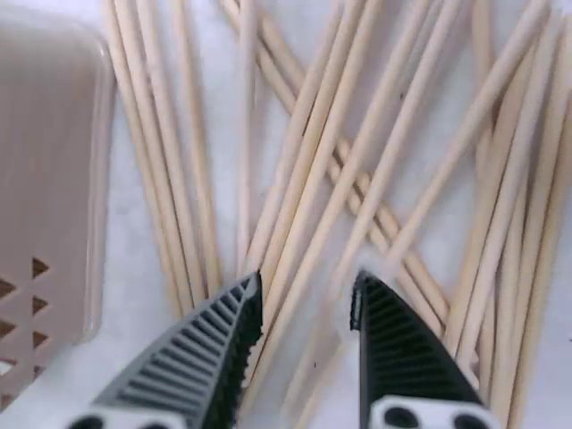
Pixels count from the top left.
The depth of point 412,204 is 15.3 cm.
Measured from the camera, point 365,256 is 16.3 cm away.
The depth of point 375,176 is 14.9 cm.
